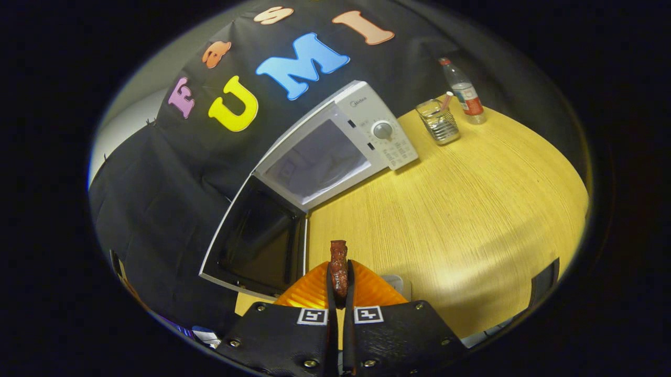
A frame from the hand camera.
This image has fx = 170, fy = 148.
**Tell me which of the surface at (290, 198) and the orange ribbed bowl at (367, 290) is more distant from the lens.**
surface at (290, 198)

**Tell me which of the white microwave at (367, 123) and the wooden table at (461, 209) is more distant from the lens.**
white microwave

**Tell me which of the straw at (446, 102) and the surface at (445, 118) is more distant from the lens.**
surface at (445, 118)

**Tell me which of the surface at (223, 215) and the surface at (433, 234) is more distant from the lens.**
surface at (223, 215)

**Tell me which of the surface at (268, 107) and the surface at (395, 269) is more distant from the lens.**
surface at (268, 107)

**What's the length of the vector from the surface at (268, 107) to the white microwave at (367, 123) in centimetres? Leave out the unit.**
62.9

